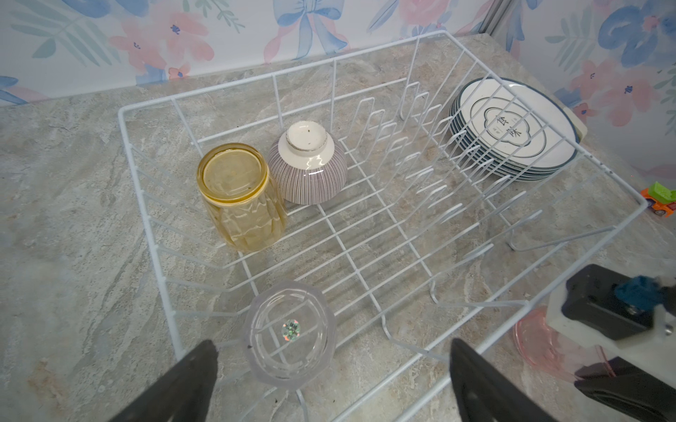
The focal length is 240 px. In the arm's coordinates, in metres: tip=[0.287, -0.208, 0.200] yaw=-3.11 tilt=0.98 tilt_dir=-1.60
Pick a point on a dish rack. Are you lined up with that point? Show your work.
Dish rack: at (440, 247)
Spot straight below the gripper: (320, 356)
Offset right in the picture ≈ 0.172 m
Offset up in the picture ≈ 0.124 m
Picture right, in the arm's axes = (cos(yaw), sin(yaw)) = (cos(-3.11), sin(-3.11)) = (-1.000, -0.032)
Picture up, in the arm's axes = (-sin(yaw), cos(yaw)) = (0.032, -1.000)
Move = offset right · picture right + offset up · picture up = 0.172 · (-1.000, -0.032) + 0.124 · (0.032, -1.000) = (-0.168, -0.130) m
New position = tip + move = (0.287, -0.208) + (-0.168, -0.130) = (0.119, -0.338) m
Distance to move = √((-0.168)² + (-0.130)²) = 0.212 m
Lined up (within 0.02 m)? 0.212 ≥ 0.02, so no
